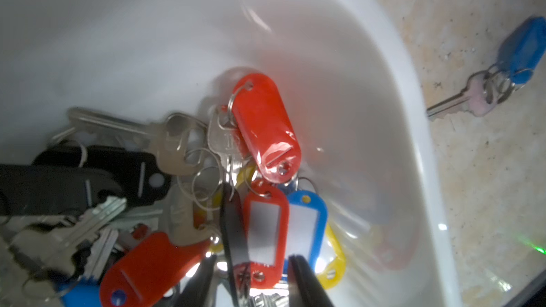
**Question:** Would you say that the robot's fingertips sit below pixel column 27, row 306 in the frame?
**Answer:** no

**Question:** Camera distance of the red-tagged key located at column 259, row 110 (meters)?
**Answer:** 0.097 m

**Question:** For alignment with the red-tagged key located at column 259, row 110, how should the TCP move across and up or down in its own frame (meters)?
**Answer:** 0.001 m to the left / 0.053 m up

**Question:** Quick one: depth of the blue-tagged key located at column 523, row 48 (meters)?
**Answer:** 0.144 m

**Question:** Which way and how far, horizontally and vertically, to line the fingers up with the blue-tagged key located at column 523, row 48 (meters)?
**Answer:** 0.165 m to the right / 0.069 m up

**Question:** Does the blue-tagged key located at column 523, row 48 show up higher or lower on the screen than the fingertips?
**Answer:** higher

